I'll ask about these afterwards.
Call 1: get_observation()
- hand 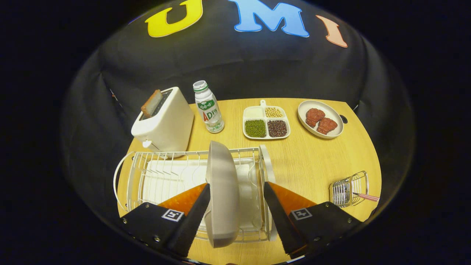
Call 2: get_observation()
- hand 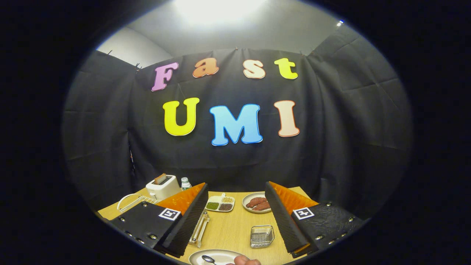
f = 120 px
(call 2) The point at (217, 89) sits 80.4 cm from the camera.
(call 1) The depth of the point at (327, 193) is 23.8 cm.
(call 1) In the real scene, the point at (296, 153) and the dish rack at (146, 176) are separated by 50.8 cm, point to point.
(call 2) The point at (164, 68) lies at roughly 76.8 cm from the camera.
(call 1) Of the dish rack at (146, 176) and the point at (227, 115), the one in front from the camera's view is the dish rack at (146, 176).
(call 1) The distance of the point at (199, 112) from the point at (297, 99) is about 44.8 cm.
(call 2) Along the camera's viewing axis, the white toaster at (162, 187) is 47.6 cm out.
